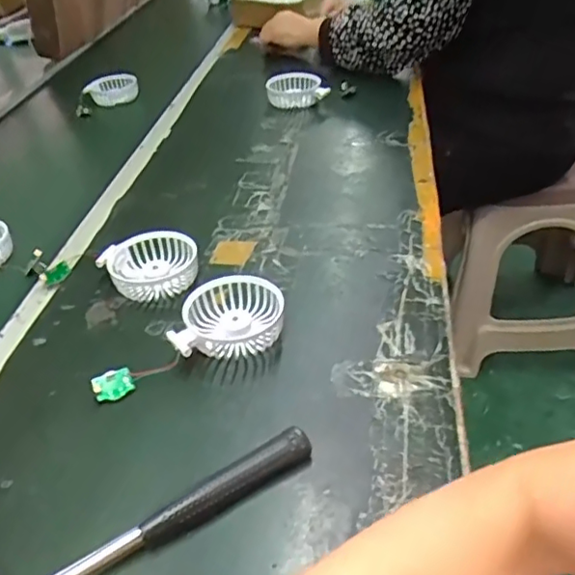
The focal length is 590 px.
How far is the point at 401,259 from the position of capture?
626 mm

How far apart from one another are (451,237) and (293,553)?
4.199 ft

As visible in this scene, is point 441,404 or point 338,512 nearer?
point 338,512

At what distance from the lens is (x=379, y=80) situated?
106.4 cm

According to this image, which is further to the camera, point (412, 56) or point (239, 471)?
point (412, 56)

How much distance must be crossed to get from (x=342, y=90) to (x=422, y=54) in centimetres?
15.2

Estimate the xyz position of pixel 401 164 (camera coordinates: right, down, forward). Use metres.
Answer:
(0.155, -0.167, 0.799)

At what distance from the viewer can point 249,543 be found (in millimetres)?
387

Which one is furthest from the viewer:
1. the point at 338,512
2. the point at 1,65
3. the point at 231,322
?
the point at 1,65

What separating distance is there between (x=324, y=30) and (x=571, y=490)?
0.950 metres

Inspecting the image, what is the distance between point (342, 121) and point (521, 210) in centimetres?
45.0

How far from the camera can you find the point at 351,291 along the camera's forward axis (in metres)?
0.597

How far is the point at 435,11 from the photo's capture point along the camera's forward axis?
0.957 metres

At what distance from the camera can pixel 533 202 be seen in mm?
1156

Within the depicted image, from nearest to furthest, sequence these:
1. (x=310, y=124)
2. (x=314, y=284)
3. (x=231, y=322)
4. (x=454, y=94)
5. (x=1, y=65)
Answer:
1. (x=231, y=322)
2. (x=314, y=284)
3. (x=310, y=124)
4. (x=454, y=94)
5. (x=1, y=65)

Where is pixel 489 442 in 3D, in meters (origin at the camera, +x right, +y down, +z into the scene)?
(0.424, 0.325, 1.238)

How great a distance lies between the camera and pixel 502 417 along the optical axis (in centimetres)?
129.3

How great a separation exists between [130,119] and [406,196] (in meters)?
0.671

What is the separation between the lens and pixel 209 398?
19.29 inches

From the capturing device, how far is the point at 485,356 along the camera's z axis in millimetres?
1355

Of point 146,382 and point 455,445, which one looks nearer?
point 455,445

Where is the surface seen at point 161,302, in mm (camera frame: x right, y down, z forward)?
(-127, 15, 596)

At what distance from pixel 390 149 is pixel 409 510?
587 mm
